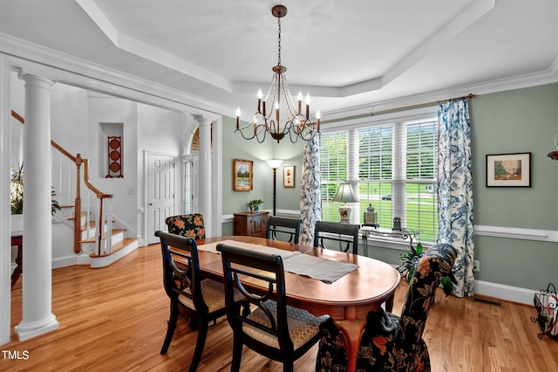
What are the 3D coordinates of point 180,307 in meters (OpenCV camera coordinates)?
(-0.88, 1.08, 2.37)

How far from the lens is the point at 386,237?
395cm

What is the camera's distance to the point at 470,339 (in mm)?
2361

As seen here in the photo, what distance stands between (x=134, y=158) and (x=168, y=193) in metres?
1.08

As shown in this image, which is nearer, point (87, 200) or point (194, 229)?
point (194, 229)

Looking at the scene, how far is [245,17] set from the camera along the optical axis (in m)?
2.17

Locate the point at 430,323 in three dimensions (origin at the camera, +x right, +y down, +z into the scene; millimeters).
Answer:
(1503, 1364, 2654)

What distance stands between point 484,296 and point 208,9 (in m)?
4.21

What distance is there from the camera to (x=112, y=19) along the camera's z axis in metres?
2.20

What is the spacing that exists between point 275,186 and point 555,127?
379 centimetres

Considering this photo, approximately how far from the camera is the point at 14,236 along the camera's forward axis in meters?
3.06

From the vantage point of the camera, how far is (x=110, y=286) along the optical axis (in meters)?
3.54

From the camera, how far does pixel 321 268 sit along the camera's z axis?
6.31ft

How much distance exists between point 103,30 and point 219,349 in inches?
108

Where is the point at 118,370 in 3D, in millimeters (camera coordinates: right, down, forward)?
(-1182, 1355, 1964)

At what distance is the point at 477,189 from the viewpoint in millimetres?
3299

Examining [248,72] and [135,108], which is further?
[135,108]

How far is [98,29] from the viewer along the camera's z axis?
2109 mm

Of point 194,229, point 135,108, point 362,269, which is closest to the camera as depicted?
point 362,269

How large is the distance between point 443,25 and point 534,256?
2697mm

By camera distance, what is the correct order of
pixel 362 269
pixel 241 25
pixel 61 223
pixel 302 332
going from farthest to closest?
pixel 61 223
pixel 241 25
pixel 362 269
pixel 302 332

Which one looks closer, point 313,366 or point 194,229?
point 313,366

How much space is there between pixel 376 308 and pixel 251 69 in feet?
9.18
